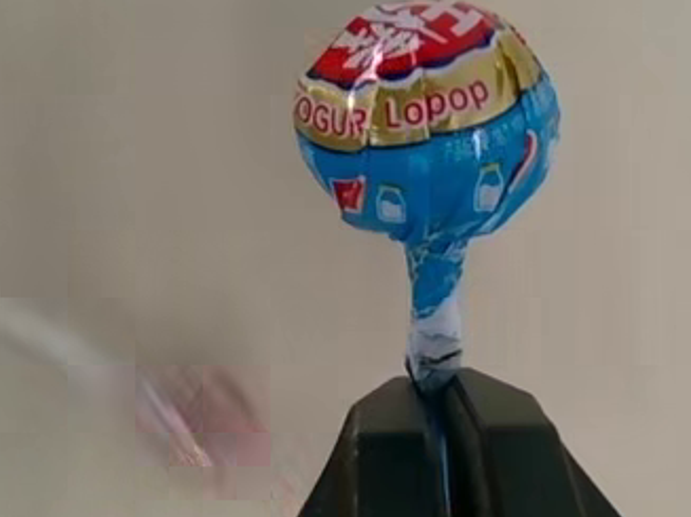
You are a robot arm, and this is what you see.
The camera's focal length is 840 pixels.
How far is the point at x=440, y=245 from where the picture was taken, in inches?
Looks like 3.7 in.
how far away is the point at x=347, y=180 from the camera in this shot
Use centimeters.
Roughly 9.3 cm from the viewpoint.
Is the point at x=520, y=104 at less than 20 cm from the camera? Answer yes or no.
Yes.
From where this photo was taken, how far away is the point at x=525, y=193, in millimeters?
94 mm from the camera.
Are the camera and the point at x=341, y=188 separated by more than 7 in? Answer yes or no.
No.
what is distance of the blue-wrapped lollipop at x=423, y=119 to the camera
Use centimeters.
8.9 cm from the camera.
